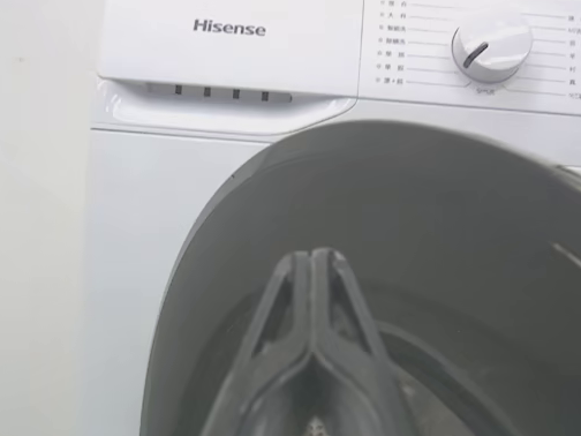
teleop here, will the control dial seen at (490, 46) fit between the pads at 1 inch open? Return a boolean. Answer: false
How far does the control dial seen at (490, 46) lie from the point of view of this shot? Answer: 41.1 centimetres
